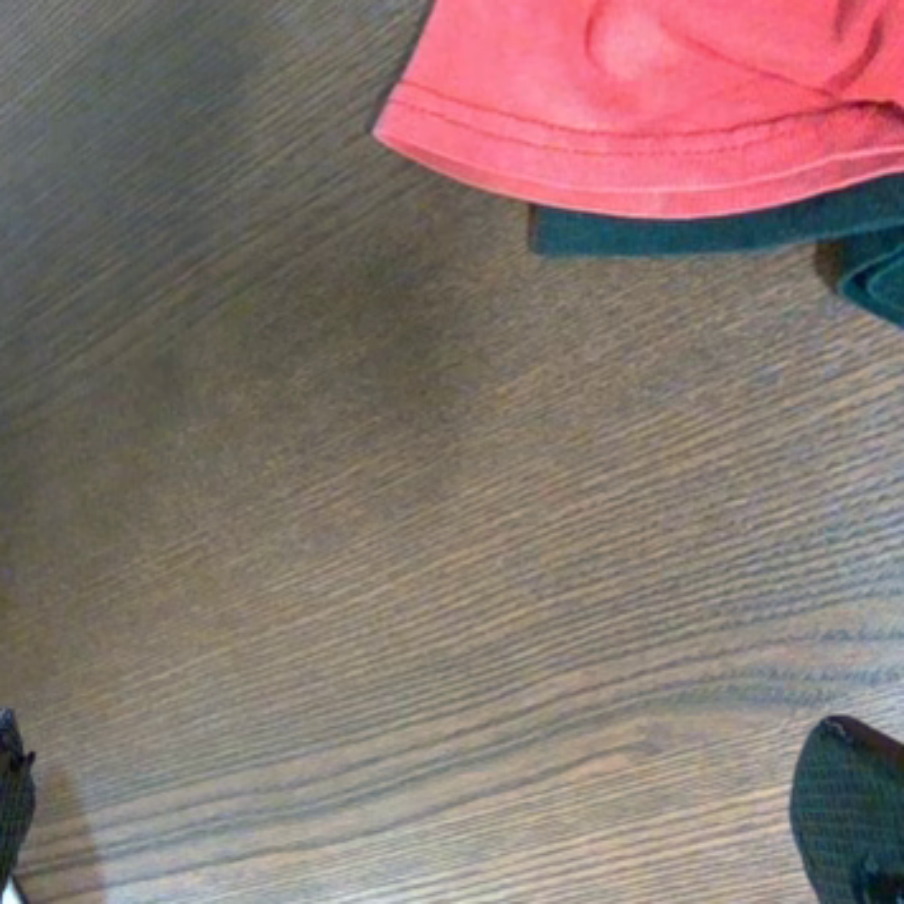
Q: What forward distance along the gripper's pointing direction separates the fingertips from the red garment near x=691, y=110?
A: 14.8cm.
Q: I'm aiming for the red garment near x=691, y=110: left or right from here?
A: Right.
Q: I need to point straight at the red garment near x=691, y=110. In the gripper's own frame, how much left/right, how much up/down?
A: 6.8cm right, 6.4cm up.
